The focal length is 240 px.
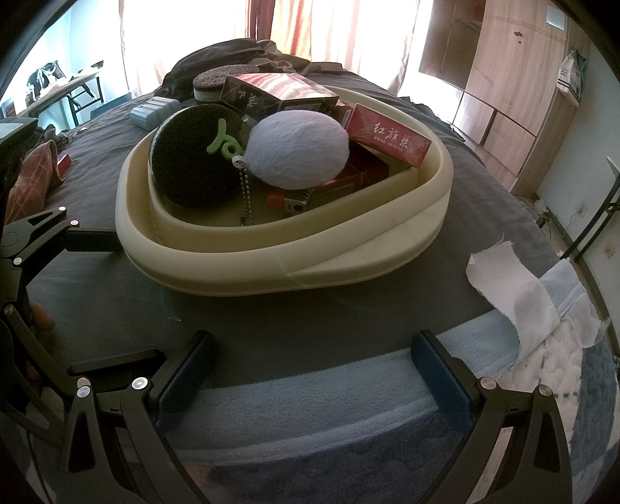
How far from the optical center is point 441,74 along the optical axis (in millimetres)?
1372

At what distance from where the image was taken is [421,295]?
13.9 centimetres

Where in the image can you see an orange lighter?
[287, 204]

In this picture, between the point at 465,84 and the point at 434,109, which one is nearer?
the point at 465,84

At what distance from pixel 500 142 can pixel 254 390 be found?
1941 mm

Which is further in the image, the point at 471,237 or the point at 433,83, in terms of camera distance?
the point at 433,83

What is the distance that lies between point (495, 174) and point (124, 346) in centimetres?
198.7

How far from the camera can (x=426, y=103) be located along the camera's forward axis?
1702mm

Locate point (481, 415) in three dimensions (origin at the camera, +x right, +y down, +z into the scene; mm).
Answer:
(55, 49, 52)

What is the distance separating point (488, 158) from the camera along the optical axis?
1.310 metres

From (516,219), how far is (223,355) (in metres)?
0.277

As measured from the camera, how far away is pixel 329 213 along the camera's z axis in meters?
0.120

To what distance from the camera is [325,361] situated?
11.6 centimetres

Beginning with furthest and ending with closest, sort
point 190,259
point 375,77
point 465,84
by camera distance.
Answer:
1. point 375,77
2. point 465,84
3. point 190,259

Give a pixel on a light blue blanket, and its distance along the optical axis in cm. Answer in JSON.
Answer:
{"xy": [310, 392], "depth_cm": 10.7}

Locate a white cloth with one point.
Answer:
(512,287)

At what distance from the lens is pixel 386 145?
0.133 meters

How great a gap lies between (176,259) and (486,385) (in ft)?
0.430

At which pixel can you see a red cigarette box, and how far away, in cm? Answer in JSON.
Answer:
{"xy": [388, 136], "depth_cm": 13.0}

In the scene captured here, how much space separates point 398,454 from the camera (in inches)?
3.48

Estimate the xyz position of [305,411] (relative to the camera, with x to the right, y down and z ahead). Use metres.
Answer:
(-0.003, 0.070, 0.101)
